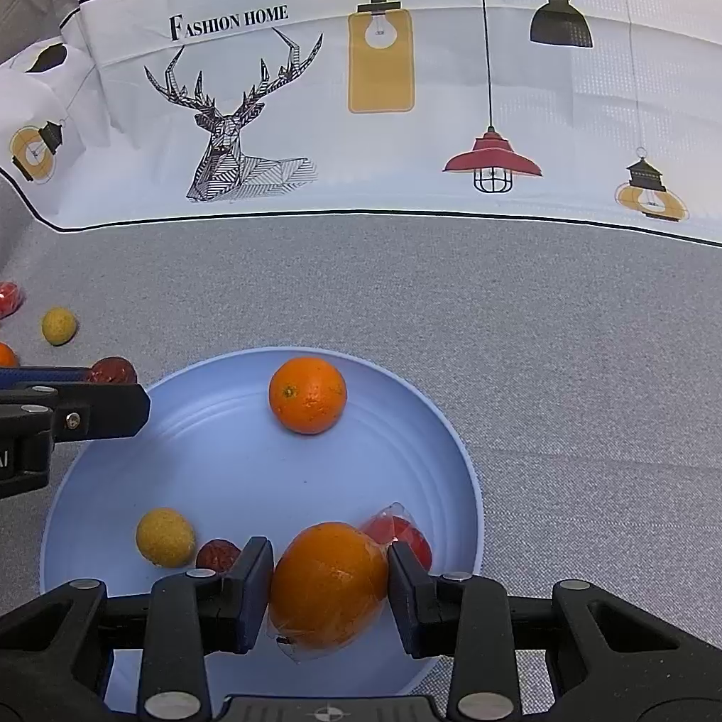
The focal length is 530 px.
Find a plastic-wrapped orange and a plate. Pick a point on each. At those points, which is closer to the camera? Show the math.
Plastic-wrapped orange: pixel (329, 586), depth ≈ 12.9 cm
Plate: pixel (208, 449), depth ≈ 27.2 cm
Depths: 12.9 < 27.2
Closer to the camera: plastic-wrapped orange
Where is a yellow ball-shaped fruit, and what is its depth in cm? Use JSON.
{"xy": [165, 536], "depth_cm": 22.4}
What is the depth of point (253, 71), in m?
0.443
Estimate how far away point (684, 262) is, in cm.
31.0
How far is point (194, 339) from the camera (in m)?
0.334
